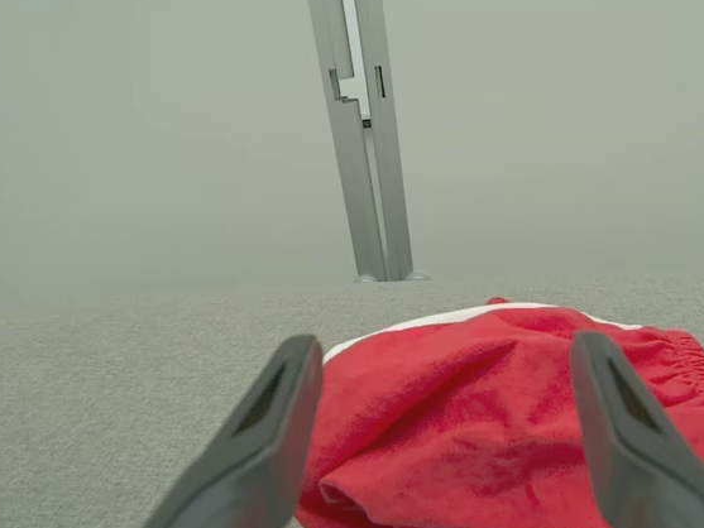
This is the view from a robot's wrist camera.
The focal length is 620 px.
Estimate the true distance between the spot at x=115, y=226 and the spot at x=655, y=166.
~70.2 cm
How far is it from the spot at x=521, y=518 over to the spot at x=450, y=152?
~61.1 cm
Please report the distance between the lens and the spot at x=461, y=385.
~19.7 cm
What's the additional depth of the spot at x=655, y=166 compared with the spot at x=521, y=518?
~51.6 cm
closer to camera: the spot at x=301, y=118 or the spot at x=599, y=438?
the spot at x=599, y=438
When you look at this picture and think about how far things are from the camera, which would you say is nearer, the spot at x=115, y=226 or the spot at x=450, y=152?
the spot at x=450, y=152
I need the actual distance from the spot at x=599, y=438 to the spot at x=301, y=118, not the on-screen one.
~72.1 cm
